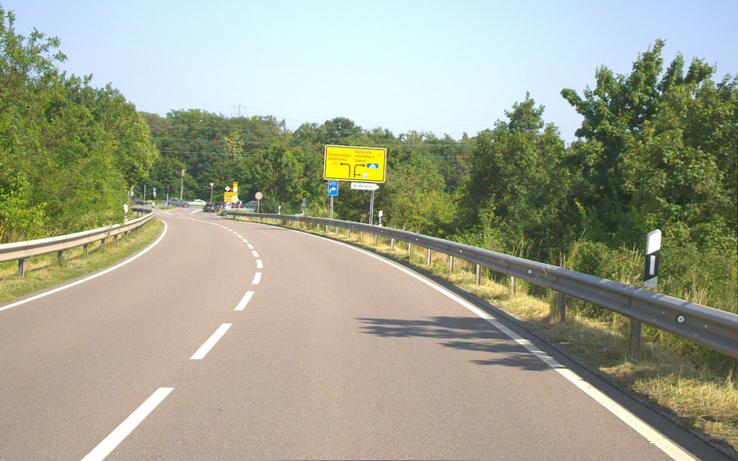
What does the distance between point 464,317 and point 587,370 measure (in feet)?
17.8

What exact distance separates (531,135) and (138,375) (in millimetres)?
37077

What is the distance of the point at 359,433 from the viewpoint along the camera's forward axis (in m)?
8.72

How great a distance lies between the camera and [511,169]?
47590 mm

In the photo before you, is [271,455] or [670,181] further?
[670,181]

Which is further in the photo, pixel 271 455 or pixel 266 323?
pixel 266 323

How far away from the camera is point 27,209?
107 ft

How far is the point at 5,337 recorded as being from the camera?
47.8ft

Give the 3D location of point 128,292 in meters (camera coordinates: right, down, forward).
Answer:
(-3.88, 1.09, 21.51)

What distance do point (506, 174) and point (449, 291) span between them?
86.5 feet

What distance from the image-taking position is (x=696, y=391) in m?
10.4

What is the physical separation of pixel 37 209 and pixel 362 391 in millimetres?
23484

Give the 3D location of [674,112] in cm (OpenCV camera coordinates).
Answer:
(688, -251, 2940)

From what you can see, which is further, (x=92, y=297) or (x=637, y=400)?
(x=92, y=297)

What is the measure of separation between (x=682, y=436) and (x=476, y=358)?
4.30m

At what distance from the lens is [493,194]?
164ft

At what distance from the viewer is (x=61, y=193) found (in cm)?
3854

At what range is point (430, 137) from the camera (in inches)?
2695

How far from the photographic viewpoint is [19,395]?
10.2 meters

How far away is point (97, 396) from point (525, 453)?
3.77m

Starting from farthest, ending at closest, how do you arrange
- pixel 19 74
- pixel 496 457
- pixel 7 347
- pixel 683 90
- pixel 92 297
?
1. pixel 19 74
2. pixel 683 90
3. pixel 92 297
4. pixel 7 347
5. pixel 496 457

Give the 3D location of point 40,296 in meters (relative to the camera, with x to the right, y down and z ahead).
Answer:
(-5.09, 1.09, 20.54)

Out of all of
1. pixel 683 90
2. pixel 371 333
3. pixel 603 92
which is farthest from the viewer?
pixel 603 92
